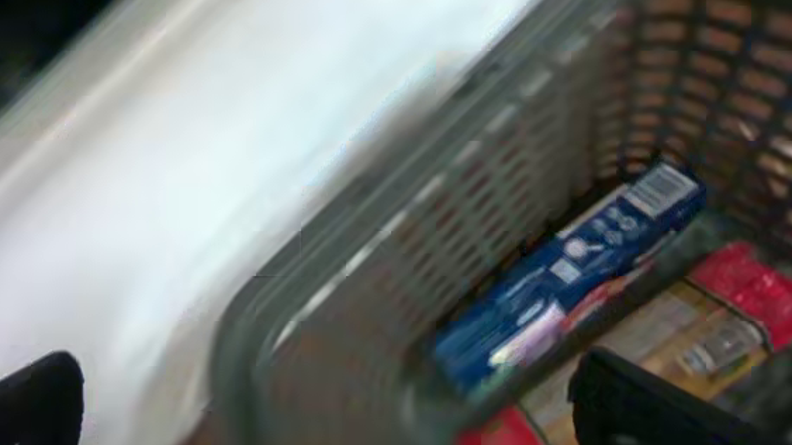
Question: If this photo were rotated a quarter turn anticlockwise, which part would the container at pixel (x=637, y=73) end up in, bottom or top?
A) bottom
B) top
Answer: B)

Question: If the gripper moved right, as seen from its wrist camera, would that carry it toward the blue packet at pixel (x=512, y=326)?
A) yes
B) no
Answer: A)

